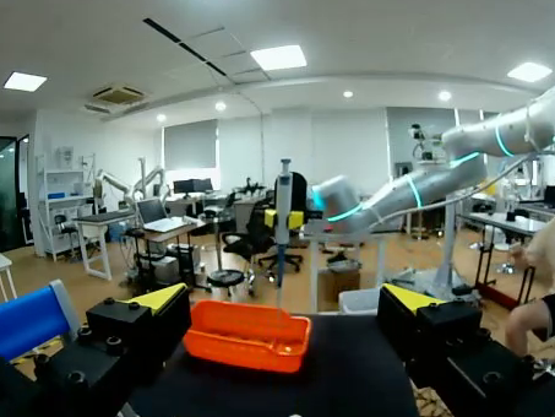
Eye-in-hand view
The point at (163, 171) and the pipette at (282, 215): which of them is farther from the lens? The point at (163, 171), I'd say.
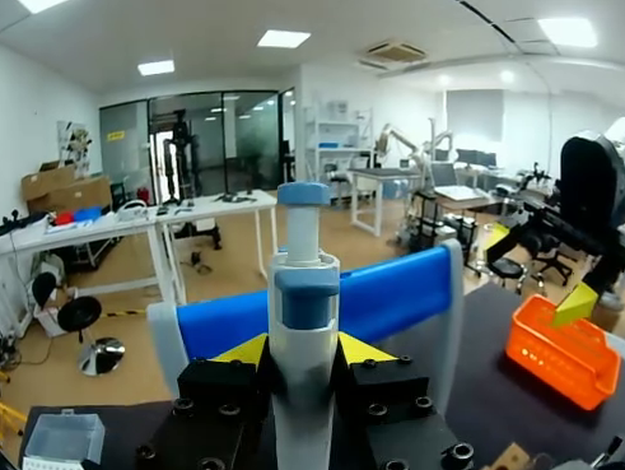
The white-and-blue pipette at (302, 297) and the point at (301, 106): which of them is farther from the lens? The point at (301, 106), I'd say.
